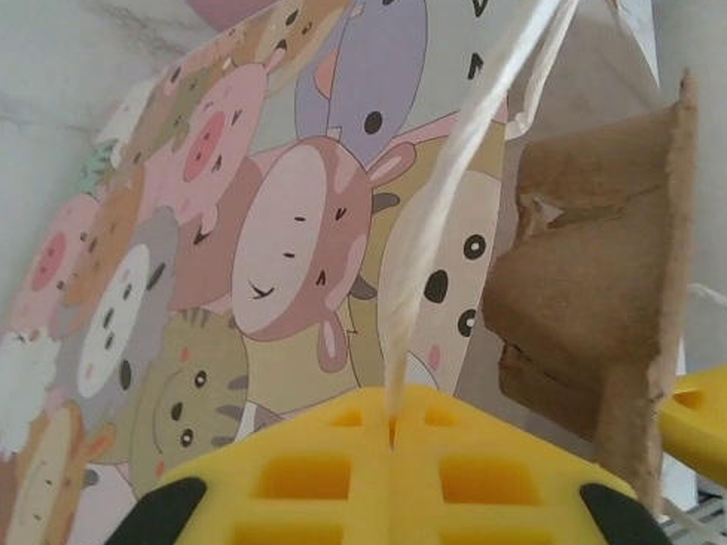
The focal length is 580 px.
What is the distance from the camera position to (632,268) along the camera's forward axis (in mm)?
124

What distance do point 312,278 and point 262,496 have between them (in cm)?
7.5

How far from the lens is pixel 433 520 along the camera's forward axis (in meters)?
0.059

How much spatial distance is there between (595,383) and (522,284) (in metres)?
0.029

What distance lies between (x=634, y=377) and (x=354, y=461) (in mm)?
74

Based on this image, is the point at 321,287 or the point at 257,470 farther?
the point at 321,287

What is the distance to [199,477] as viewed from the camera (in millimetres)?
67

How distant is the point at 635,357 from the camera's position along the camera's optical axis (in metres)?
0.118

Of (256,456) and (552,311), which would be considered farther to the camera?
(552,311)

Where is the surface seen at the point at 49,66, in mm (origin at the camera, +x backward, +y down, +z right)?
(-324, -116, -176)

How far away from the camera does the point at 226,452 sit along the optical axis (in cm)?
7.2

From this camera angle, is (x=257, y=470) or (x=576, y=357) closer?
(x=257, y=470)

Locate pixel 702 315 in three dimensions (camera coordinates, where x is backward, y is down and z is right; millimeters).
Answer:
(-764, 58, 458)

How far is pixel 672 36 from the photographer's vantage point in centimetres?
79.7

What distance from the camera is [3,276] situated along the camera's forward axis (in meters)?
0.306

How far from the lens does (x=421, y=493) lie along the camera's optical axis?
6.3 cm

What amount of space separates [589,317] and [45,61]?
0.326 m

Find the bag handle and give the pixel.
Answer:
(494, 109)
